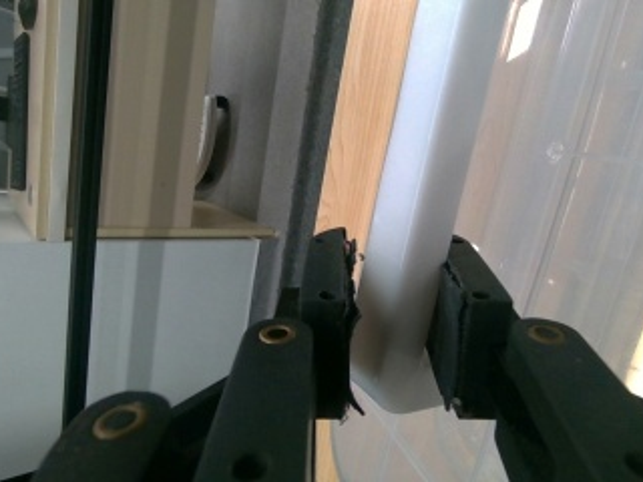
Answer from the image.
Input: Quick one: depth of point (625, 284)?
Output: 0.264 meters
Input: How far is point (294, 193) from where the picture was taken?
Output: 1.517 meters
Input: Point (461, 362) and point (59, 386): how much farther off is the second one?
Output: 1.191 meters
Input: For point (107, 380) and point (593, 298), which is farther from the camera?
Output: point (107, 380)
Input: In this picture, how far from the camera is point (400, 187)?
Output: 0.092 meters
